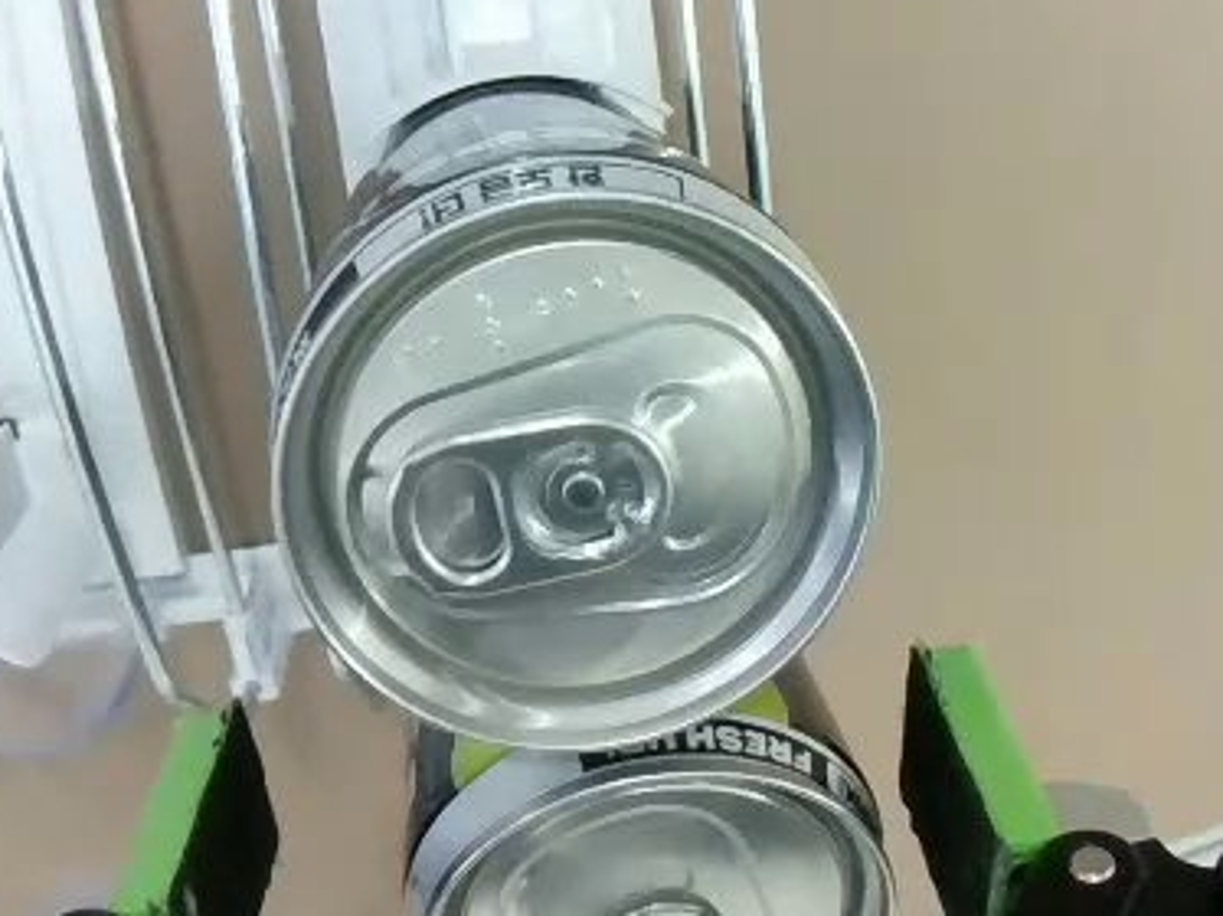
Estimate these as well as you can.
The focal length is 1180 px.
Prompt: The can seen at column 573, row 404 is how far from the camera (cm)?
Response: Approx. 10.2 cm.

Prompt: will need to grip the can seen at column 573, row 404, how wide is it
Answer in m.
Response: Approx. 0.055 m.

